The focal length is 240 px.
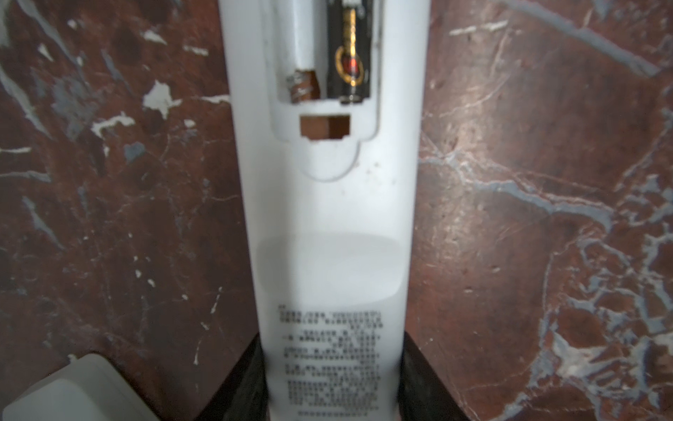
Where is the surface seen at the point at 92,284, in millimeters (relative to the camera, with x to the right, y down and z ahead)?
(-104, 30, 100)

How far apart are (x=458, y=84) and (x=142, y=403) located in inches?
7.28

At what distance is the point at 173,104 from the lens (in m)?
0.077

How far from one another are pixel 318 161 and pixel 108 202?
0.283 ft

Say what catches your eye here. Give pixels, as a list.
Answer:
- batteries (349, 60)

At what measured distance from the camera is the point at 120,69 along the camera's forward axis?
75mm

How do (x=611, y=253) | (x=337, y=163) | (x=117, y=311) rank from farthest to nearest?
(x=117, y=311) > (x=611, y=253) > (x=337, y=163)

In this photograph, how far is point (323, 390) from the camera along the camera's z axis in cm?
7.9

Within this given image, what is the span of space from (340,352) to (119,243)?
94 millimetres

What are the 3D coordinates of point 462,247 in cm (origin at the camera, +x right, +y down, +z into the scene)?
(4.4, 1.2, 8.4)

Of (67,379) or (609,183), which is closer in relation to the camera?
(609,183)

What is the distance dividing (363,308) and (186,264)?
72 mm

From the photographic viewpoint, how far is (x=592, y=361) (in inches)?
3.70

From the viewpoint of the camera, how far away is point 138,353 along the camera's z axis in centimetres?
11.0

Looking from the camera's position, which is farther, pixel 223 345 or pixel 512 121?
pixel 223 345

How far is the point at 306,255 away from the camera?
0.218 feet

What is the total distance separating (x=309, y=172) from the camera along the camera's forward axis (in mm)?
62

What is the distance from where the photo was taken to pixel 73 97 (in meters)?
0.079
